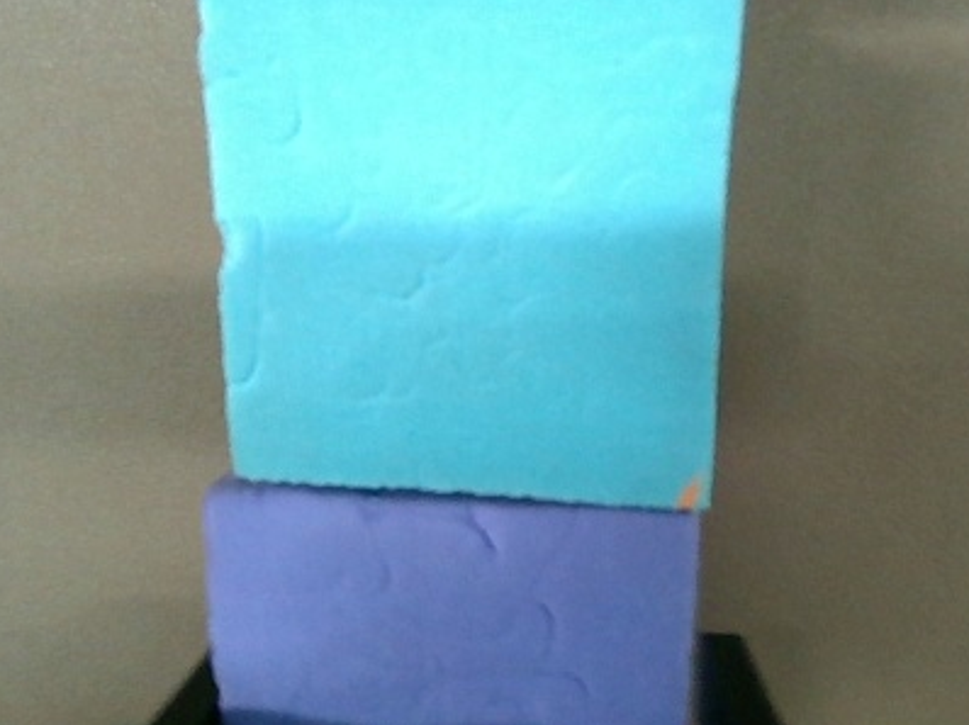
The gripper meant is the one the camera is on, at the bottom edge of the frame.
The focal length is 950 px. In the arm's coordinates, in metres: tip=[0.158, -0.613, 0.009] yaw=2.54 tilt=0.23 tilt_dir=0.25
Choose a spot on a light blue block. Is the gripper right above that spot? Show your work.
Light blue block: at (473, 137)
Going straight down, the gripper lands at: (484, 697)
Error right in the picture: about 0.011 m
Error up in the picture: about 0.099 m
Picture right, in the arm's axes = (cos(yaw), sin(yaw)) = (cos(2.54), sin(2.54)) = (-0.824, 0.566)
Picture up, in the arm's axes = (-sin(yaw), cos(yaw)) = (-0.566, -0.824)
Move = error right * picture right + error up * picture up = 0.011 * (-0.824, 0.566) + 0.099 * (-0.566, -0.824) = (-0.065, -0.075) m
New position = tip + move = (0.158, -0.613) + (-0.065, -0.075) = (0.093, -0.688) m
Distance to move = sqrt((-0.065)^2 + (-0.075)^2) = 0.099 m
Lined up (within 0.02 m)? 0.099 >= 0.02, so no
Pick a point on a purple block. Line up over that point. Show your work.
Purple block: at (451, 672)
Going straight down, the gripper lands at: (484, 697)
Error right in the picture: about 0.005 m (measured parallel to the ground, though from here the point appears left of the landing spot)
Error up in the picture: about 0.033 m
Picture right, in the arm's axes = (cos(yaw), sin(yaw)) = (cos(2.54), sin(2.54)) = (-0.824, 0.566)
Picture up, in the arm's axes = (-sin(yaw), cos(yaw)) = (-0.566, -0.824)
Move = error right * picture right + error up * picture up = 0.005 * (-0.824, 0.566) + 0.033 * (-0.566, -0.824) = (-0.023, -0.024) m
New position = tip + move = (0.158, -0.613) + (-0.023, -0.024) = (0.135, -0.637) m
Distance to move = sqrt((-0.023)^2 + (-0.024)^2) = 0.033 m
Lined up to begin with (within 0.02 m)? 0.033 >= 0.02, so no
